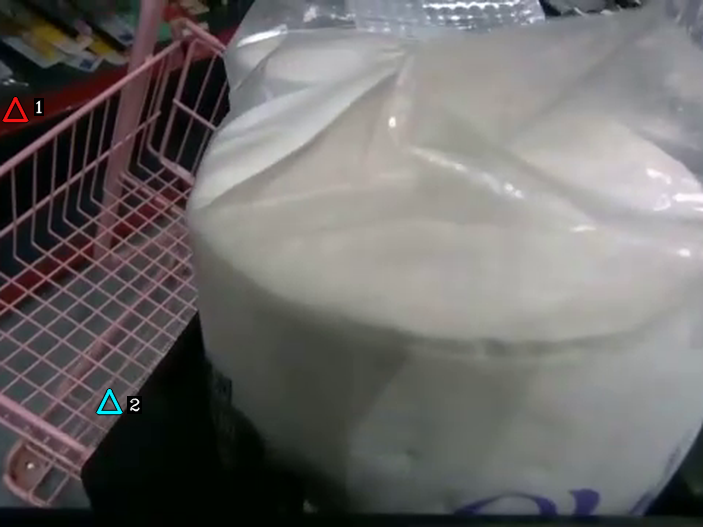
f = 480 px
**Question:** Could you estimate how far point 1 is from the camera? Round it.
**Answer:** 0.80 m

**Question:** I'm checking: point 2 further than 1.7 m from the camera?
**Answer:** No

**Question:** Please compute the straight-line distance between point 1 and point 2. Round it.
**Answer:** 0.61 m

